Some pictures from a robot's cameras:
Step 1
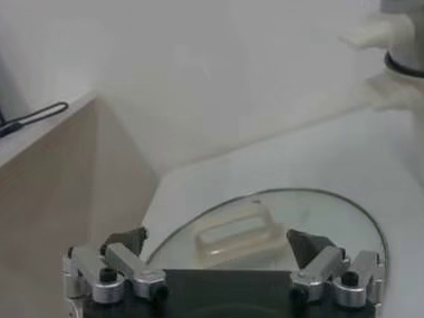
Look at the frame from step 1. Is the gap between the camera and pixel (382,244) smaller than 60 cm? yes
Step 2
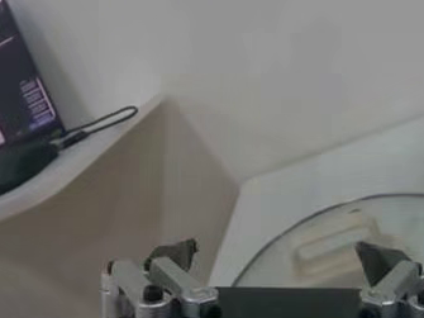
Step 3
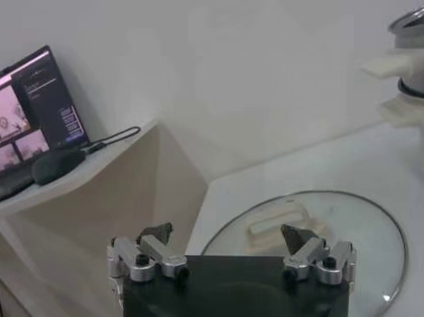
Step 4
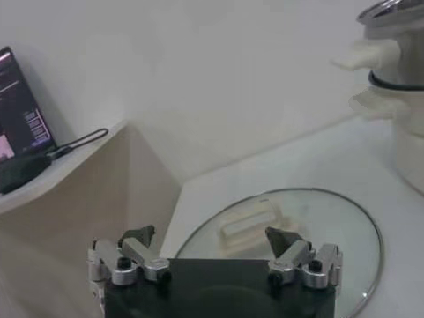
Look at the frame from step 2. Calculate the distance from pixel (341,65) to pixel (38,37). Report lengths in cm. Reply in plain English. That's roughly 50.9 cm.
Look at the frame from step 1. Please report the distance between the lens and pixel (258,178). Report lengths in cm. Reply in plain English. Pixel (258,178) sits about 57.2 cm away.
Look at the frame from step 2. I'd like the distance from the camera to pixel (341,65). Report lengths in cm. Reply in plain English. The camera is 62.6 cm from pixel (341,65).
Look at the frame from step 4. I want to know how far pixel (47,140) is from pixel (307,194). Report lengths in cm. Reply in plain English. ~58.9 cm
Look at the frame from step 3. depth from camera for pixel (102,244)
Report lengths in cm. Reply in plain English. 90.9 cm.
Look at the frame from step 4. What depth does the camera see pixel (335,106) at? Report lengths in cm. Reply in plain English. Looks like 63.4 cm.
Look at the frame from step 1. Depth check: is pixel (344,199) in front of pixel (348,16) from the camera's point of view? yes
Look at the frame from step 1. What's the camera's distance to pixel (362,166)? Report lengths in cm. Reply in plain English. 48.8 cm.
